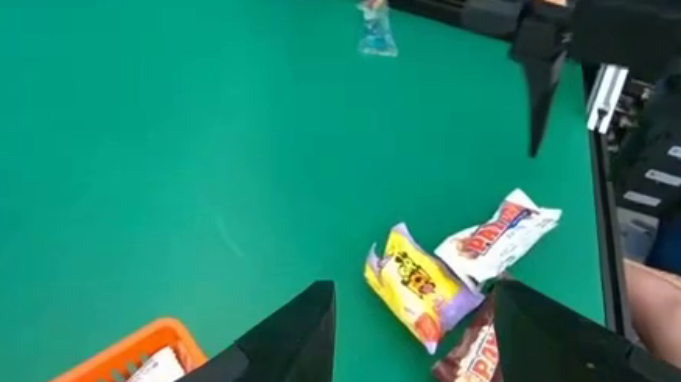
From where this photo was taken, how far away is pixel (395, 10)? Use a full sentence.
The camera's distance to pixel (395, 10) comes out to 54.8 cm.

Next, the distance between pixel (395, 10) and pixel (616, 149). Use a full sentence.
Between pixel (395, 10) and pixel (616, 149), the distance is 31.7 cm.

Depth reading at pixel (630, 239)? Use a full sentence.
In this image, the depth of pixel (630, 239) is roughly 74.0 cm.

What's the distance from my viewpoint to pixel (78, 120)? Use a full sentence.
The distance between the lens and pixel (78, 120) is 38.6 cm.

